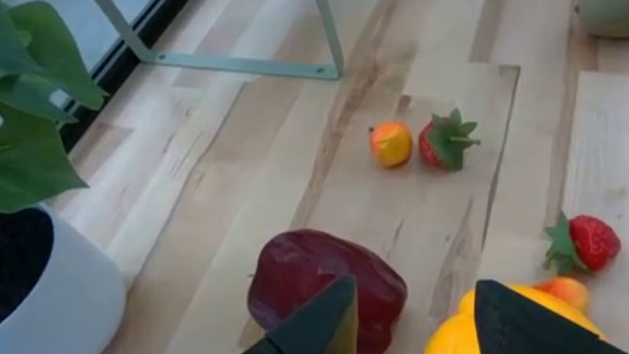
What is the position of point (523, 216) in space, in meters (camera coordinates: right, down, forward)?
(0.133, 0.025, 0.288)

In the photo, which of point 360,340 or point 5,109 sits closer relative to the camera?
point 5,109

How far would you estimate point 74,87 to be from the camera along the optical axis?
0.232 metres

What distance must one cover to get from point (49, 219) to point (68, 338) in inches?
2.62

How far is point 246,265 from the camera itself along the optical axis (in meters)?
0.323

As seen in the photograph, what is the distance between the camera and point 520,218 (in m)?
0.288

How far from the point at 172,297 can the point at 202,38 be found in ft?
0.912

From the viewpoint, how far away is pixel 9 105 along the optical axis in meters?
0.192

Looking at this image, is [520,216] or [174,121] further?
[174,121]

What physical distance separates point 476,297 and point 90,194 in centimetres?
36.9

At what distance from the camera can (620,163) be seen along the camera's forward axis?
11.46 inches

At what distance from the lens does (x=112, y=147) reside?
432 millimetres

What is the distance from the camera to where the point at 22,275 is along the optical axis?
0.270 m

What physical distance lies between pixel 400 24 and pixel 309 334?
0.403 metres

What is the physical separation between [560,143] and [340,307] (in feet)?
0.935

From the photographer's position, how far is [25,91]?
0.199 meters

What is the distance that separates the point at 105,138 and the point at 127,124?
0.022 m

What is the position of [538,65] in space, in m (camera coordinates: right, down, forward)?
(0.176, -0.088, 0.361)

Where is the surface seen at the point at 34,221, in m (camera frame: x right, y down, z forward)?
(-0.153, 0.025, 0.281)

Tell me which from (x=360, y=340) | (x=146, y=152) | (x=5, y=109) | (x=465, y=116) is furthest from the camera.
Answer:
(x=146, y=152)

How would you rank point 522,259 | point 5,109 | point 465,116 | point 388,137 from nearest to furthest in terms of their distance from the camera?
point 5,109, point 522,259, point 388,137, point 465,116

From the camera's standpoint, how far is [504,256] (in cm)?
27.6

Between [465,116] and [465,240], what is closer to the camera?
[465,240]
